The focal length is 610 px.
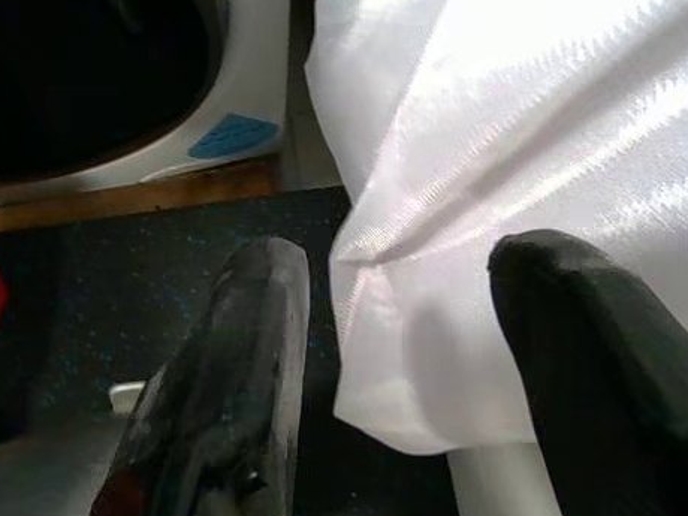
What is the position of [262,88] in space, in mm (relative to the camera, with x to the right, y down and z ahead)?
(-77, -159, 559)

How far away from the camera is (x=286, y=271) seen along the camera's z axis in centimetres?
8.2

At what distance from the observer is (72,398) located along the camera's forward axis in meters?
0.626

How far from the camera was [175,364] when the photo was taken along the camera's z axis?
66 millimetres

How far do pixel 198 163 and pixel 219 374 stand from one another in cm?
68.7

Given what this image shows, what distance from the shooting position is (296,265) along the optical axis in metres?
0.087

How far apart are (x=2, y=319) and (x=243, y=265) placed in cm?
66.2

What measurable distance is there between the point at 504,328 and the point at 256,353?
5.1 centimetres

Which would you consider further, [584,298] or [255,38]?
[255,38]

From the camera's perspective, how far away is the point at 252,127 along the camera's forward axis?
65.3cm

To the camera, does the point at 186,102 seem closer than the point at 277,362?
No

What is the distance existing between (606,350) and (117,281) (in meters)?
0.642

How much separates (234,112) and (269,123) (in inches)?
2.87

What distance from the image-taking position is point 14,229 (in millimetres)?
712

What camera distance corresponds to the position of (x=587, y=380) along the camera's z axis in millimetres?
73

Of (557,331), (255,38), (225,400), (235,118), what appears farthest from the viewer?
(235,118)

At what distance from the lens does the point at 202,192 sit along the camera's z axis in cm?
73.6

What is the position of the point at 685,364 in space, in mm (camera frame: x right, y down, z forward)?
(36, 11, 65)

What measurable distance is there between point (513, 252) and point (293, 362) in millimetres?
42

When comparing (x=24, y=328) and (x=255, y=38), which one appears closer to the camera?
(x=255, y=38)

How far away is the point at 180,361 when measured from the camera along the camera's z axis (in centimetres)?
6.6

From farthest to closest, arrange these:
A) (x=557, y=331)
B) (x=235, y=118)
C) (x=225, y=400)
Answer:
(x=235, y=118)
(x=557, y=331)
(x=225, y=400)

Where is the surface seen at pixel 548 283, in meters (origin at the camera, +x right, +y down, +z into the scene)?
(0.027, 0.003, 0.082)
